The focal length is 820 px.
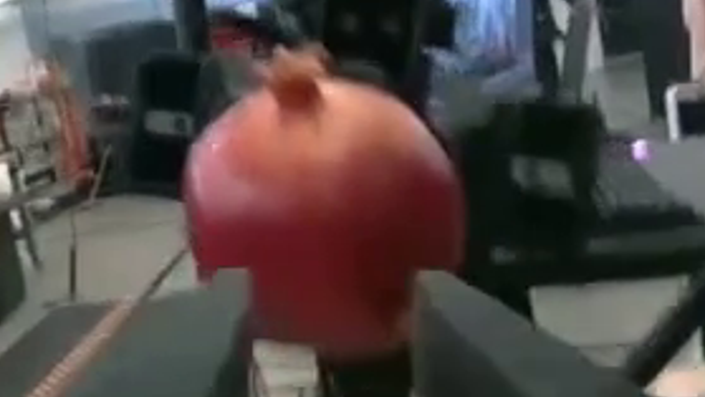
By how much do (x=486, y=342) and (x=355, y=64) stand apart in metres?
0.287

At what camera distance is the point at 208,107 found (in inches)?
13.11

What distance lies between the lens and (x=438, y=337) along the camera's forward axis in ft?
0.305

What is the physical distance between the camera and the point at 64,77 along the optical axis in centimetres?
489.2

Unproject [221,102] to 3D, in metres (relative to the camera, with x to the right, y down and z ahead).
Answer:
(-0.054, -0.039, 0.329)

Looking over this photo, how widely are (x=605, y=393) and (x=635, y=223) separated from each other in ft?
3.263

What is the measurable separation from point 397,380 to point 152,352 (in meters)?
0.583

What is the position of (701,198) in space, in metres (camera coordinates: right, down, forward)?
(0.421, -0.002, 1.052)

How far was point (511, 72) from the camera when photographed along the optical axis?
1.322m

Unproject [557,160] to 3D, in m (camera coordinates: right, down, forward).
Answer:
(0.080, -0.015, 0.336)

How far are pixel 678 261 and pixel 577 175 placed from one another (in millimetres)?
717

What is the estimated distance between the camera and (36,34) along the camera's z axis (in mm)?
4804

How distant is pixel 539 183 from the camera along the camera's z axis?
330 millimetres

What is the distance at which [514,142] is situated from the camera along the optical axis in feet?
1.070

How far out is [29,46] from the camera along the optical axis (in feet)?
15.809

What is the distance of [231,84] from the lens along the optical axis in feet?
1.074
